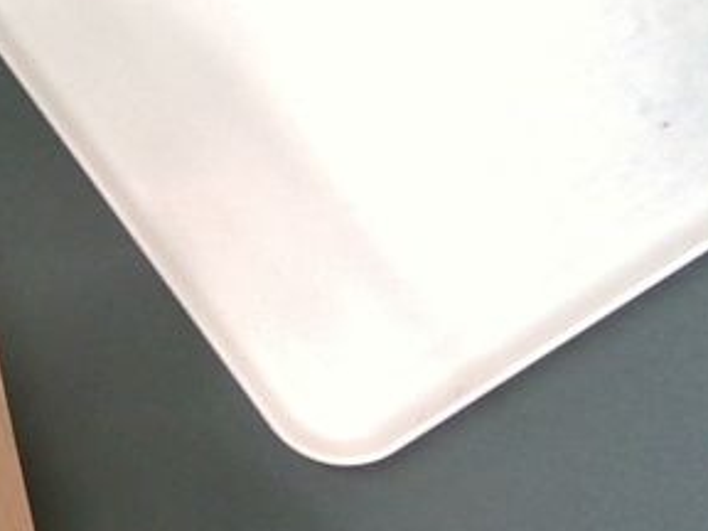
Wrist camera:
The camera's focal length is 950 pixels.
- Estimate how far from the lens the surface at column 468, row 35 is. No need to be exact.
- ~360mm.
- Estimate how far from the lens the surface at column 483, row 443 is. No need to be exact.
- ~375mm.
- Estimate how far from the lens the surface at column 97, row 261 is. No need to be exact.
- ~393mm.
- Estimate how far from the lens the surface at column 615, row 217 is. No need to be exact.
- ~358mm.
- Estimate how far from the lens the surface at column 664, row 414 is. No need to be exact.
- ~363mm.
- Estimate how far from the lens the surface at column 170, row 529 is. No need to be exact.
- ~401mm.
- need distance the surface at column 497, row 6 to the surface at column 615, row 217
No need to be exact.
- ~86mm.
